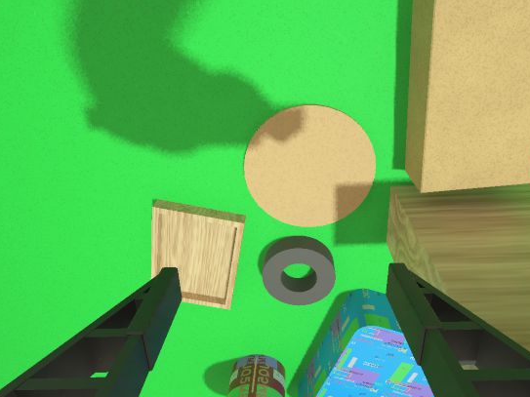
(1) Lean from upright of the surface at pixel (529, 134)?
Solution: 90 deg
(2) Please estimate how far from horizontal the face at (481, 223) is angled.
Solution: 90 deg
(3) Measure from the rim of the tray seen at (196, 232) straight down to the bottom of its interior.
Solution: 0.3 inches
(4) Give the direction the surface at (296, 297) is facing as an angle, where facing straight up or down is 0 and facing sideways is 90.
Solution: 0 deg
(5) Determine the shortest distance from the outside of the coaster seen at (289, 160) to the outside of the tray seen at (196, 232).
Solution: 0.7 inches
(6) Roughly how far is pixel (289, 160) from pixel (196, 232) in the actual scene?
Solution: 4.1 inches
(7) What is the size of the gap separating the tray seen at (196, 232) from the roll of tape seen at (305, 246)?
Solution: 0.9 inches
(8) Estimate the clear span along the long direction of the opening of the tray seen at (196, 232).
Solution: 3.5 inches
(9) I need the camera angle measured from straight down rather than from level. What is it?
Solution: 28 deg
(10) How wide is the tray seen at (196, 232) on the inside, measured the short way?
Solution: 2.6 inches
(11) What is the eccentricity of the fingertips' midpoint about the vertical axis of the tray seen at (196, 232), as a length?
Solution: 5.4 inches
